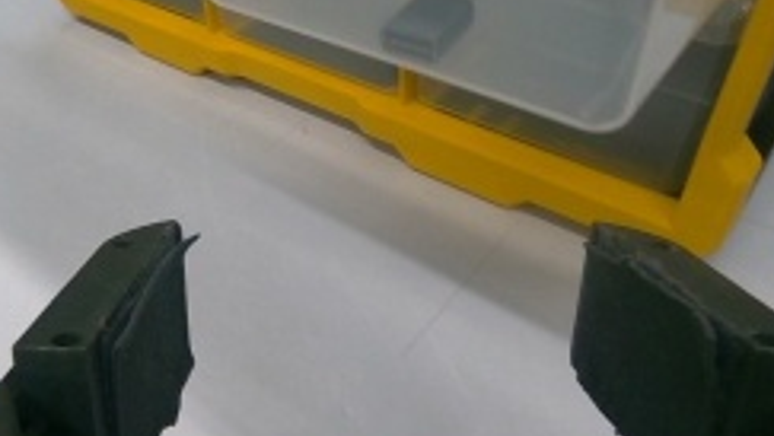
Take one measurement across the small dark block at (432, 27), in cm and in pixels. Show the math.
Physical size ≈ 1.3 cm
Edges: (405, 5), (452, 43)
Apparent size = √((452 − 405)² + (43 − 5)²) = 60 px
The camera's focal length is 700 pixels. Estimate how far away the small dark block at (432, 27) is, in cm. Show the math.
Depth = focal length × physical size ÷ apparent size = 700 × 1.3 ÷ 60 = 15.2 cm
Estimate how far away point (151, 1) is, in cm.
38.6
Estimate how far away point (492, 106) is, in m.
0.277
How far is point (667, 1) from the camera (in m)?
0.123
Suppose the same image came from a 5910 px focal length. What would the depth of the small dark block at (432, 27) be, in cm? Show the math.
Depth = focal length × physical size ÷ apparent size = 5910 × 1.3 ÷ 60 = 128.1 cm
